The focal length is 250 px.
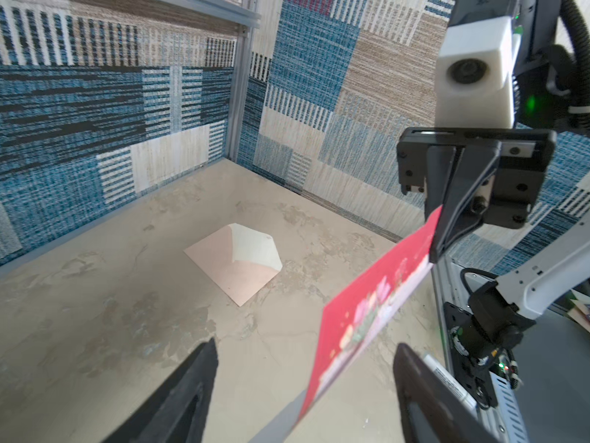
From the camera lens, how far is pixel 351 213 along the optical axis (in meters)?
0.822

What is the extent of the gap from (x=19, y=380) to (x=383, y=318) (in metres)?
0.420

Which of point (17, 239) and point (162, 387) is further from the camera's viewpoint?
point (17, 239)

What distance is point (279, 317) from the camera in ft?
1.477

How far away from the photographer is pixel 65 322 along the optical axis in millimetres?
354

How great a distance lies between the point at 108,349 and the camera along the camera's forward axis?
1.131 ft

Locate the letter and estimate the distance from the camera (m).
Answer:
[369,314], 0.098 m

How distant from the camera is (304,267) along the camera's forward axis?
1.829 feet

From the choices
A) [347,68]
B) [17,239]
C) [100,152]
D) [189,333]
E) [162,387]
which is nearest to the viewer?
[162,387]

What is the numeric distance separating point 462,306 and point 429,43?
588mm

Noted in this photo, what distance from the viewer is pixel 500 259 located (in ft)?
2.343

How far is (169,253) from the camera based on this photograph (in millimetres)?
487

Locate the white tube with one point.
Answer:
[447, 377]

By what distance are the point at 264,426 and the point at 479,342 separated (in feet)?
1.346

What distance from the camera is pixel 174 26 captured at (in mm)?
503

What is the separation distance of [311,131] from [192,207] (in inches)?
15.65

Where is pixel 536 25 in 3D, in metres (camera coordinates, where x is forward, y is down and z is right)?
(0.190, -0.149, 0.197)

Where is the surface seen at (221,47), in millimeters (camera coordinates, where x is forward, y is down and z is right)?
(642, -426, -191)

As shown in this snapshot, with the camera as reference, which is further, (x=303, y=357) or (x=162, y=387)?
(x=303, y=357)
